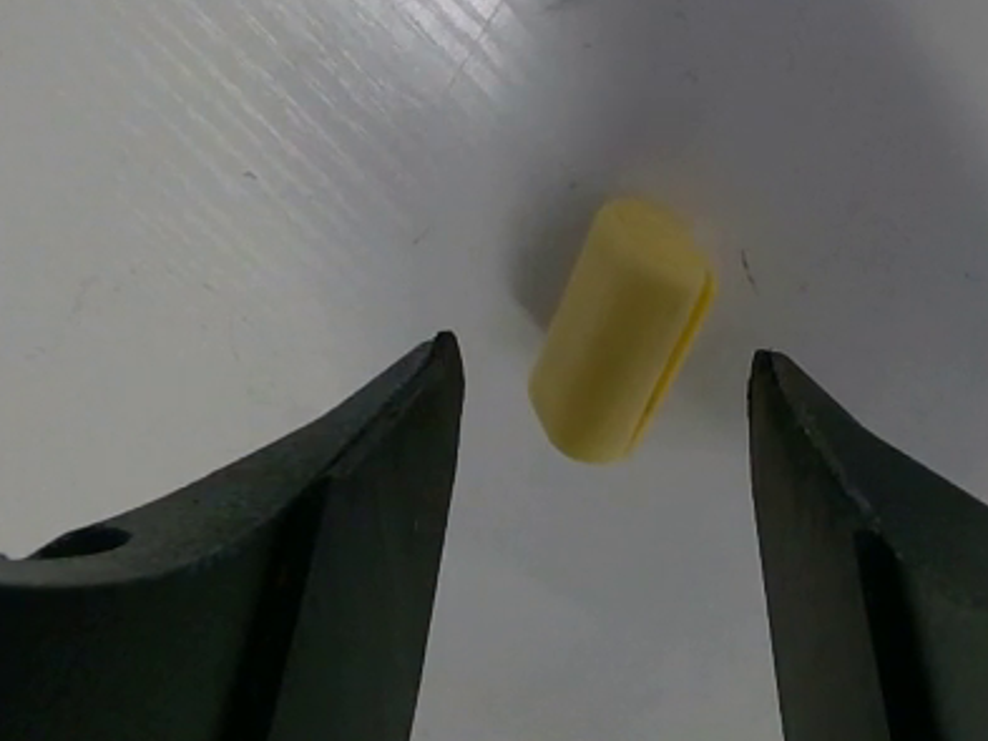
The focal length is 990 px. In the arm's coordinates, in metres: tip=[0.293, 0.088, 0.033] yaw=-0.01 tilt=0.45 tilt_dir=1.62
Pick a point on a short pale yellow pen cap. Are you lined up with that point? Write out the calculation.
Short pale yellow pen cap: pixel (639, 290)
Going straight down, the gripper lands at: (609, 341)
Gap right in the picture ~ 0.004 m
Gap up in the picture ~ 0.009 m
Picture right, in the arm's axes = (cos(yaw), sin(yaw)) = (cos(-0.01), sin(-0.01)) = (1.000, -0.010)
Picture up, in the arm's axes = (-sin(yaw), cos(yaw)) = (0.010, 1.000)
Move = gap right * picture right + gap up * picture up = 0.004 * (1.000, -0.010) + 0.009 * (0.010, 1.000) = (0.004, 0.009) m
Target = tip + move = (0.293, 0.088) + (0.004, 0.009) = (0.297, 0.097) m
Distance to move = sqrt(0.004**2 + 0.009**2) = 0.010 m
Lined up (within 0.02 m)? 0.010 < 0.02, so yes
